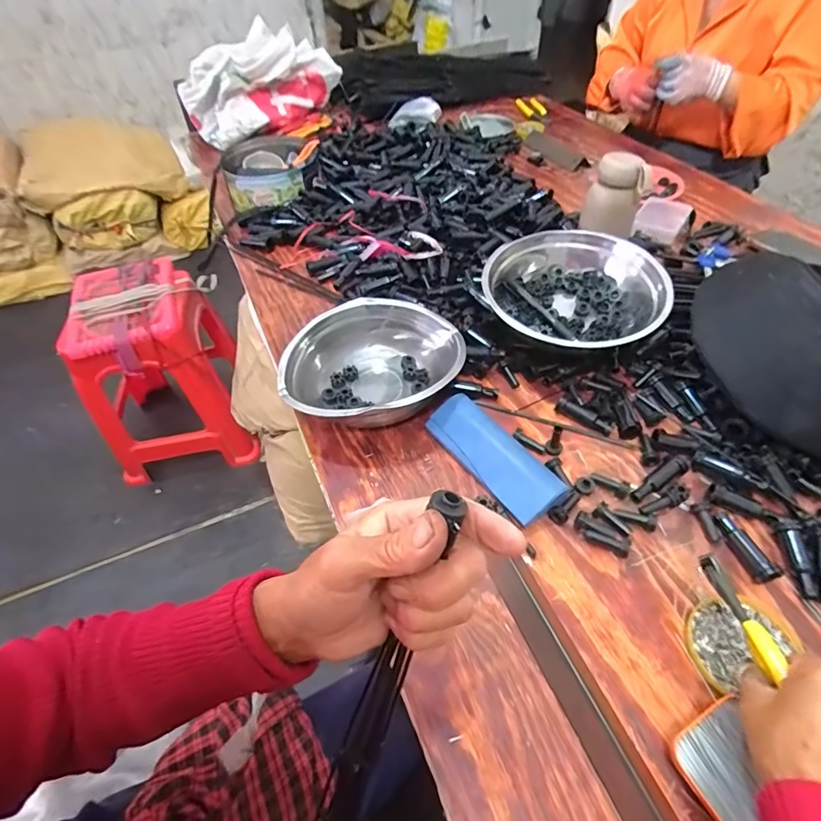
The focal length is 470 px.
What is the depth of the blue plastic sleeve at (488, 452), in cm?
50.3
